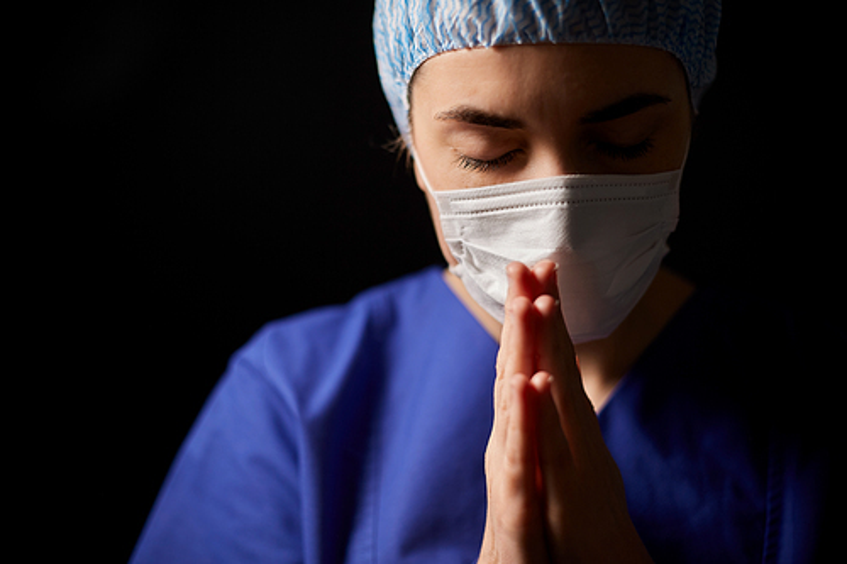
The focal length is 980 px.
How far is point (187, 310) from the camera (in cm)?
79.2
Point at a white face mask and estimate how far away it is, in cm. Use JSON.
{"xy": [568, 237], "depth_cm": 49.4}
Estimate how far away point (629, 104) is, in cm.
48.4
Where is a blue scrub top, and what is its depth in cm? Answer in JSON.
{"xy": [422, 436], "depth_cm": 58.0}
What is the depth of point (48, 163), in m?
0.739
